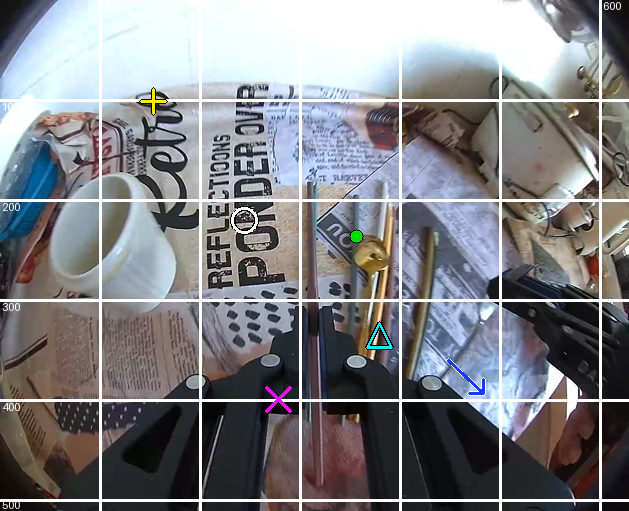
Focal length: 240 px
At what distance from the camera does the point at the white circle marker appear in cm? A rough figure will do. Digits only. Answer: 23
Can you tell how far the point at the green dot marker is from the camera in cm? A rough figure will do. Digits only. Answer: 25
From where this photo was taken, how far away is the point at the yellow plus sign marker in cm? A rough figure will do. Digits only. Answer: 22
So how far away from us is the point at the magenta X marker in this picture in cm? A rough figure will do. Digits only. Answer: 7
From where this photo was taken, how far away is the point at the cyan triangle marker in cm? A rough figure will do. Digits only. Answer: 21
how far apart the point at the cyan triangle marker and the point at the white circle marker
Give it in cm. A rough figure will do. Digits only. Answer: 17
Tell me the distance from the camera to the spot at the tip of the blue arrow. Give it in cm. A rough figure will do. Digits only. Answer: 20
